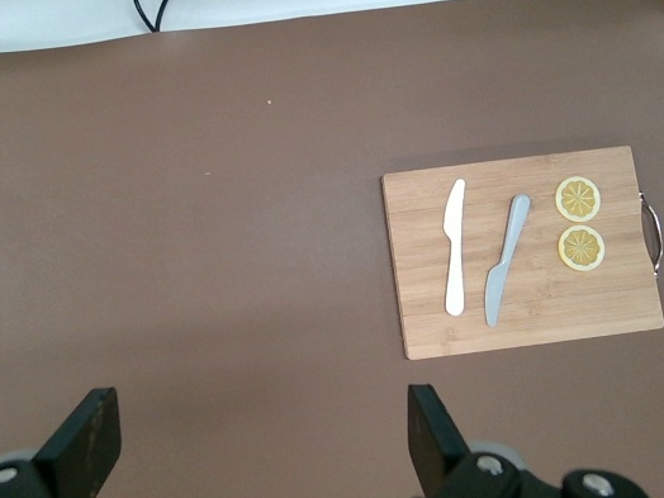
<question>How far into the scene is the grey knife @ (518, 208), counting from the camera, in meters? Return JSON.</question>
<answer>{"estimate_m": 0.623}</answer>
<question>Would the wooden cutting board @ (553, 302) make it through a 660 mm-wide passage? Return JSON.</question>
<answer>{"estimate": true}</answer>
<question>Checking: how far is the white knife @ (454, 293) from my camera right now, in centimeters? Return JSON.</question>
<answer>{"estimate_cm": 61.7}</answer>
